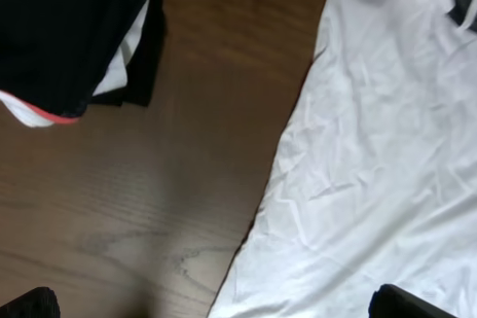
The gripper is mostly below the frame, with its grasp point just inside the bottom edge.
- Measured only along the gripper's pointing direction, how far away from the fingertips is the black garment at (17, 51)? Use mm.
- The black garment at (17, 51) is 178 mm ahead.
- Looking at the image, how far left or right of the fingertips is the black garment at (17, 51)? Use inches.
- 5.4 in left.
